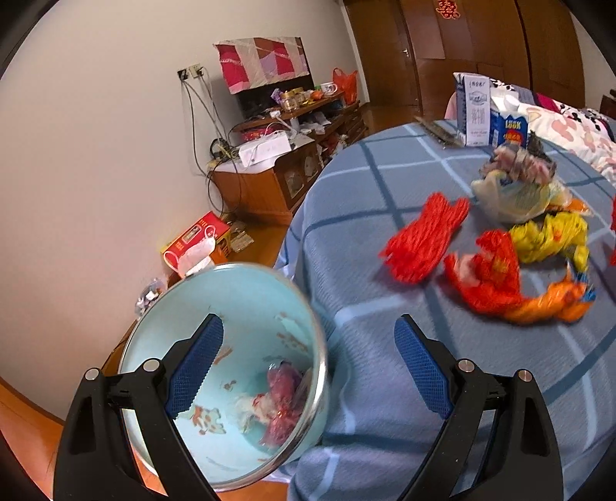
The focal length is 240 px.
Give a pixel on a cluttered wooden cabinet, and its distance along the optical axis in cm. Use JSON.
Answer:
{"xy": [269, 173], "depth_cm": 112.1}

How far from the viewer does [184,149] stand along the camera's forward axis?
112.5 centimetres

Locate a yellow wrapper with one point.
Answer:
(551,239)

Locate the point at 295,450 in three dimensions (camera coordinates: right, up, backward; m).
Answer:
(-0.008, -0.120, -0.108)

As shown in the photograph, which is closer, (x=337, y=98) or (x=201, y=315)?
(x=201, y=315)

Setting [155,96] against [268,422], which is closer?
[268,422]

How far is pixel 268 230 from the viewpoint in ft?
4.504

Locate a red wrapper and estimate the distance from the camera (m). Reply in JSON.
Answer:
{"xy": [488, 266], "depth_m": 0.128}

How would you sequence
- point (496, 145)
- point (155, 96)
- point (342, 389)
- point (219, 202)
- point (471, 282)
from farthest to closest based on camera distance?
point (219, 202) → point (155, 96) → point (496, 145) → point (342, 389) → point (471, 282)

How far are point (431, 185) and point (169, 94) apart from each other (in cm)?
139.4

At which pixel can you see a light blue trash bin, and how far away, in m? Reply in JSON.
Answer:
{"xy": [231, 292], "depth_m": 0.270}

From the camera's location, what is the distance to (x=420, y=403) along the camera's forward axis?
0.337ft

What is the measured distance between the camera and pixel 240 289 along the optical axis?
265 millimetres

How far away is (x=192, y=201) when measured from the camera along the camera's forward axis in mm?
1252

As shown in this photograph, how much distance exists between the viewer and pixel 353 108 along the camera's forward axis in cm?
179.7

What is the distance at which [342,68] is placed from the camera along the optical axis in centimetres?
254.6

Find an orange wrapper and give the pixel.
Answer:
(551, 304)

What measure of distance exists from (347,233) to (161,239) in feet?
4.036

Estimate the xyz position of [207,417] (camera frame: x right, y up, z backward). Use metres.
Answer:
(-0.145, -0.234, -0.258)

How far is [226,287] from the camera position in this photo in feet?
0.870

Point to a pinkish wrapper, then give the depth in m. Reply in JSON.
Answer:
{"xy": [281, 400], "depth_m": 0.277}

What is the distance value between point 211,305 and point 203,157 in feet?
4.150

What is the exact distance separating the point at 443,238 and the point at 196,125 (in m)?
1.445
